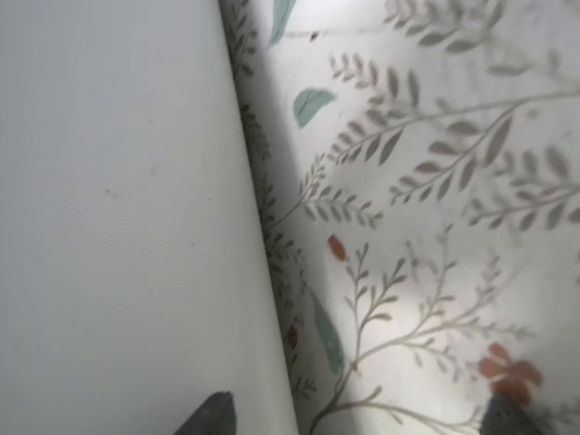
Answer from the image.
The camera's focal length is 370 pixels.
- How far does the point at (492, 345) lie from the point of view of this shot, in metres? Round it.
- 0.09 m.
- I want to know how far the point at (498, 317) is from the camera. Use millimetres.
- 85 mm.
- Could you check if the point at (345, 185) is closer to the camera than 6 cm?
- No.
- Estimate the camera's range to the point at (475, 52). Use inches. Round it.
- 3 in.
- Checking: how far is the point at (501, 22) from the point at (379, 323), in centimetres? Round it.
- 9 cm.
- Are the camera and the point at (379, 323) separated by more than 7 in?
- No.
